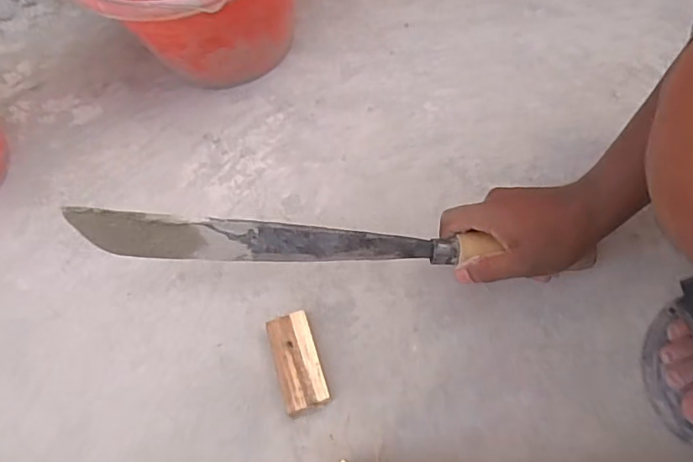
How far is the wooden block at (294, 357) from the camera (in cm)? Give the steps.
Edges: (283, 315), (310, 409)
True span ≈ 8.4 cm
Apparent span = √((310 − 283)² + (409 − 315)²) = 98 px
Focal length ≈ 540 px
Depth = focal length × true span / apparent span = 540 × 8.4 / 98 = 46.3 cm
